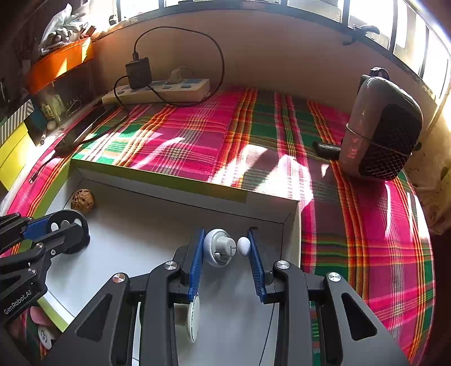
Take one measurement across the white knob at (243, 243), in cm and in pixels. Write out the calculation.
Physical span ~ 1.2 cm
Edge pixels: (243, 236), (243, 256)
Span in pixels = 256 - 236 = 20 px
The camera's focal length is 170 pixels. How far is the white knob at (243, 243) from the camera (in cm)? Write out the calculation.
Distance = focal length * physical span / span in pixels = 170 * 1.2 / 20 = 10.2 cm
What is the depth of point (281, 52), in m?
0.266
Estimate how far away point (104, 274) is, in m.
0.105
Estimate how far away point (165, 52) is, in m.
0.306
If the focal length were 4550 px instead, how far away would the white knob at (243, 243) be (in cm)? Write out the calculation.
Distance = focal length * physical span / span in pixels = 4550 * 1.2 / 20 = 273.0 cm
